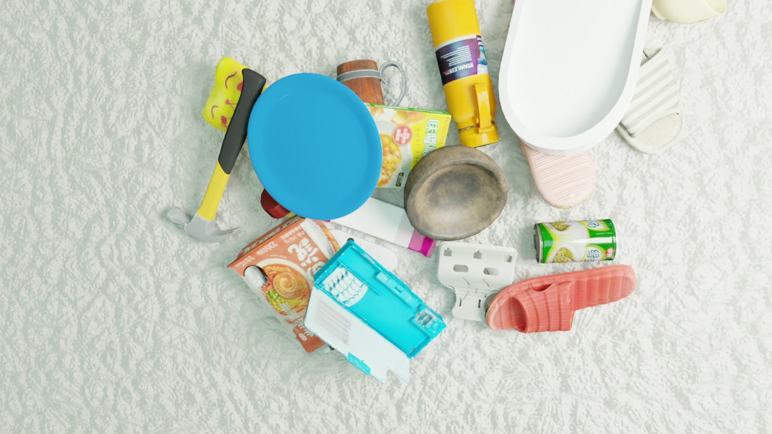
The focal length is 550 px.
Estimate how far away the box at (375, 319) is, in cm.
89.3
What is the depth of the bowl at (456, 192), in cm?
87.2
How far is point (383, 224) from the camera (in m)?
0.937
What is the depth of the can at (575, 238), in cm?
88.6
